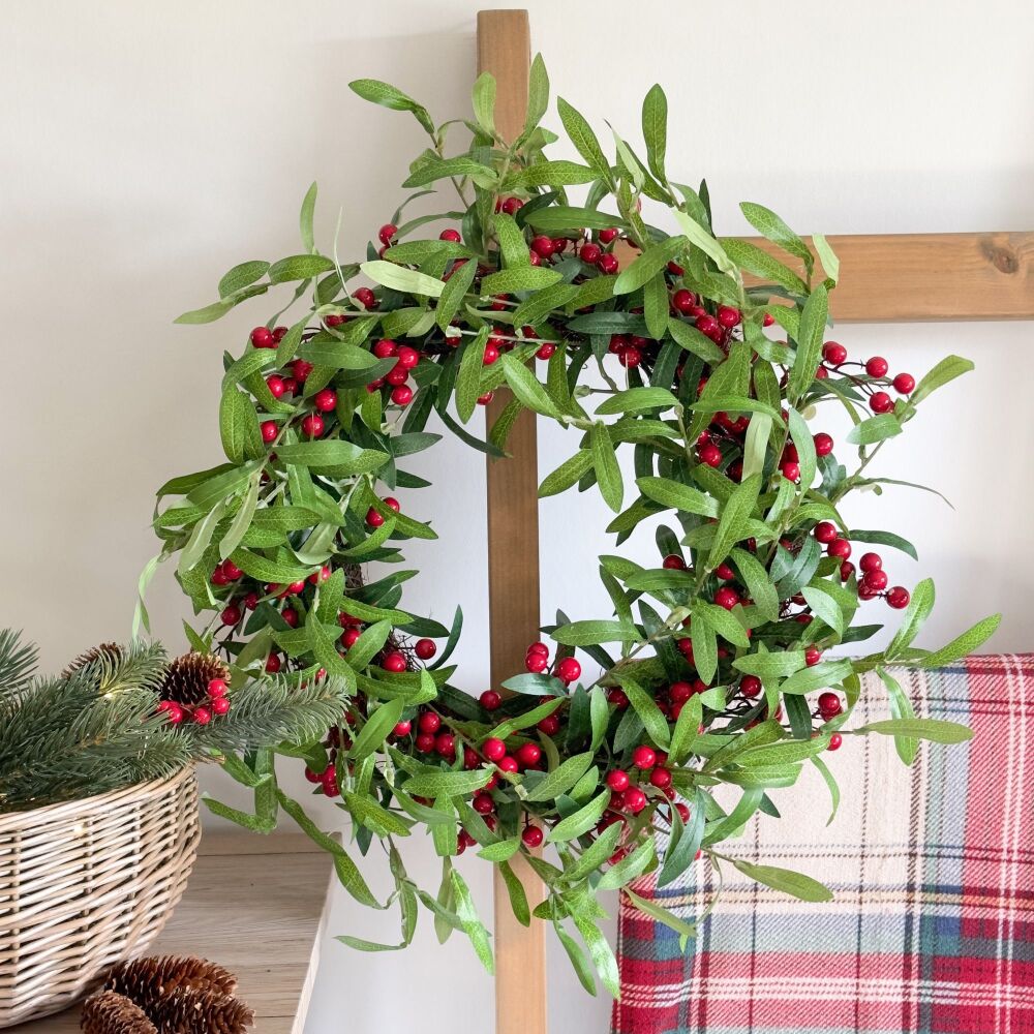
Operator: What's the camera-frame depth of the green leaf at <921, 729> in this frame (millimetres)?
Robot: 863
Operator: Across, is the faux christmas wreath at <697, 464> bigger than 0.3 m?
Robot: Yes
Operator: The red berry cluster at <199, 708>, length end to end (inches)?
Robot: 1.4
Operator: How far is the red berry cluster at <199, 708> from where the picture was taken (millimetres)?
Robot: 799
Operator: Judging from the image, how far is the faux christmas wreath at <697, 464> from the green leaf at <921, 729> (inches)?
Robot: 7.9
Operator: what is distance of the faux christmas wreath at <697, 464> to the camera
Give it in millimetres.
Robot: 850
